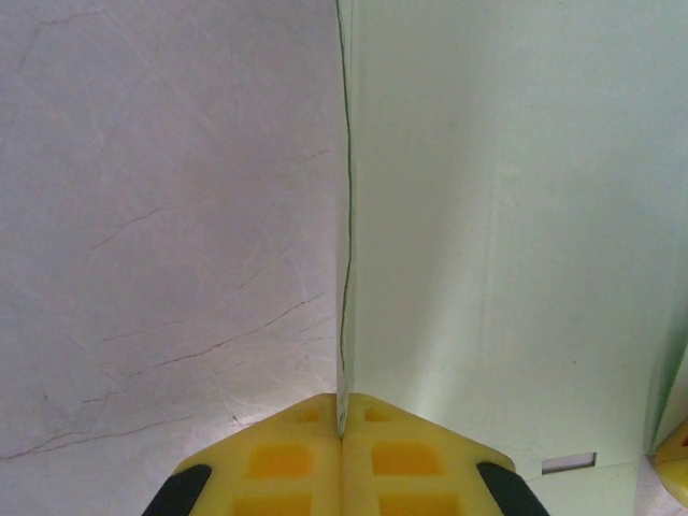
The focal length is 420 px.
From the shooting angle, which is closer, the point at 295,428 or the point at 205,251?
the point at 295,428

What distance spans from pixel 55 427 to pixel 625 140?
0.536ft

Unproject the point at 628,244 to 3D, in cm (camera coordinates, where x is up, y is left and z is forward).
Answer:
(0.4, -8.4, 12.1)

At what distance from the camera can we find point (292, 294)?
10.4 cm

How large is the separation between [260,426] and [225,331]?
0.106 feet

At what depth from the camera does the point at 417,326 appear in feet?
0.366

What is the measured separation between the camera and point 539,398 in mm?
124

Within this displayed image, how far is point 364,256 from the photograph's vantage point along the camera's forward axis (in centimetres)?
10.5

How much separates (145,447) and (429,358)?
7.5 cm

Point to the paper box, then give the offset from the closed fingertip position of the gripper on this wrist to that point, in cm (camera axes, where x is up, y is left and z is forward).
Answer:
[516,215], offset (4.7, -4.7, 1.9)

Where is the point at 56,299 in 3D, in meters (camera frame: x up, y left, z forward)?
(-0.009, 0.063, 0.093)

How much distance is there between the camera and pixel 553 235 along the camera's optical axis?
11.6 centimetres

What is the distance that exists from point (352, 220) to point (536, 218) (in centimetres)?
5.2

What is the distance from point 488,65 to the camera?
104 mm

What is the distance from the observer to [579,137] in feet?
0.369

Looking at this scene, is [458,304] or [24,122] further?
[458,304]

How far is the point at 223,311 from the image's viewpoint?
3.98 inches

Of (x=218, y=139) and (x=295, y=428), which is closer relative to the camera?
(x=295, y=428)
